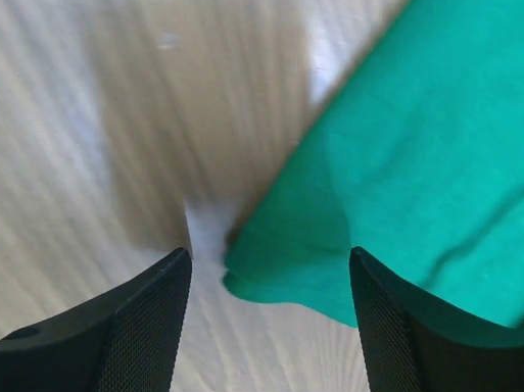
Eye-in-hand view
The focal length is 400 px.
the green t-shirt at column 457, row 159 forward separation from fingertips along the gripper's axis (inches): 1.2
fingertip-to-green t-shirt lateral offset (inches): 2.9 to the right
